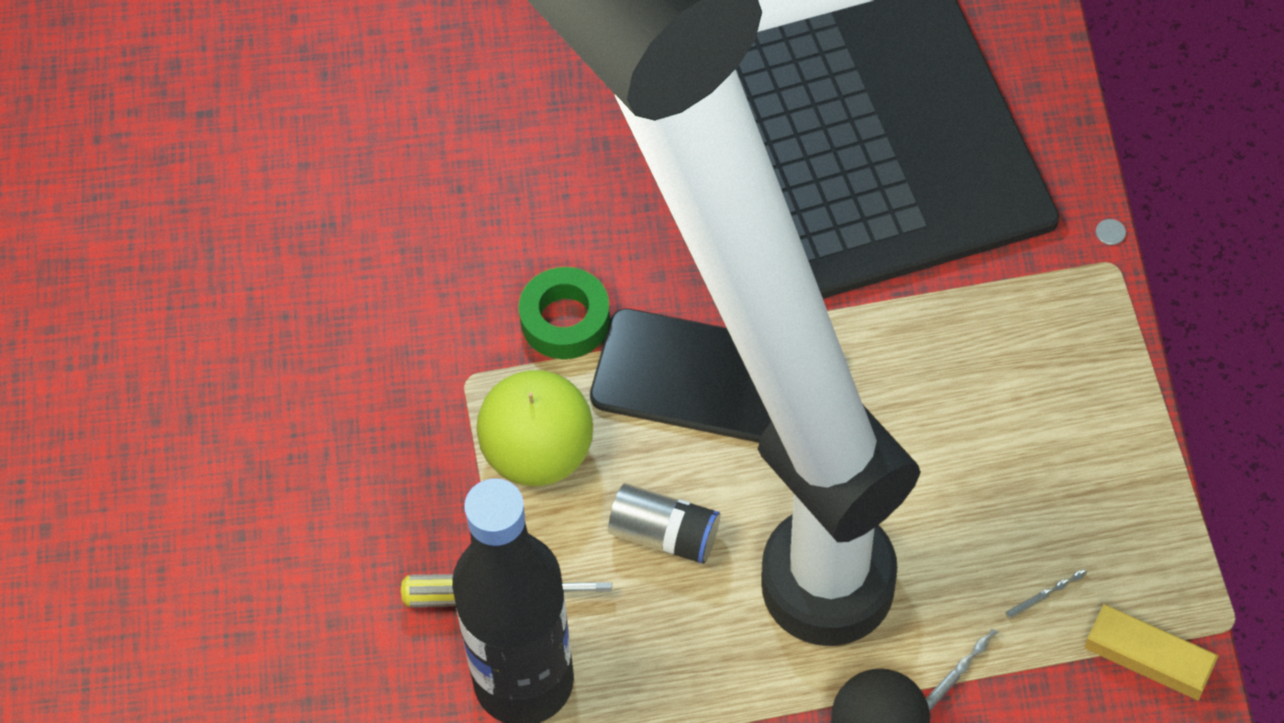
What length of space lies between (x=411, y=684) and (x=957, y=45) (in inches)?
22.49

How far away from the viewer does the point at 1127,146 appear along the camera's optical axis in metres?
2.721

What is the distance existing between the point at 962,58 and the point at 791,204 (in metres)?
0.165

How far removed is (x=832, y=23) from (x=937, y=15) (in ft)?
0.236

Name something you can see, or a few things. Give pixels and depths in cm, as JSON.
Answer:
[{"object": "battery", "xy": [663, 523], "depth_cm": 154.1}, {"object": "laptop", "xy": [891, 141], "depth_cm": 169.6}]

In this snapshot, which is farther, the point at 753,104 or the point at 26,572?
the point at 753,104

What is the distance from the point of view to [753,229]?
107.7cm

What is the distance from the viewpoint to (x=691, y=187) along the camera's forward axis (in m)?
1.029

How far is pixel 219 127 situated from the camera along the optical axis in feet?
5.677

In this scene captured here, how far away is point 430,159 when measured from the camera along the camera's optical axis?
1713mm

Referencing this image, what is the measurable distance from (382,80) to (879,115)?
33.6 centimetres

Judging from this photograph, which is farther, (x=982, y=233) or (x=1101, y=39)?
(x=1101, y=39)

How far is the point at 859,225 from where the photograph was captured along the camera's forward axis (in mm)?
1664

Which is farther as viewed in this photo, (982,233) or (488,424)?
(982,233)

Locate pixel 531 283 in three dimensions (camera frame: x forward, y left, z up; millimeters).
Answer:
(1640, 70, 50)

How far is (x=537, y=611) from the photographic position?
1391 mm

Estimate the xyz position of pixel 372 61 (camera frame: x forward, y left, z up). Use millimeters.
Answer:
(1754, 183, 204)

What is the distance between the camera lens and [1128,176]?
2702mm
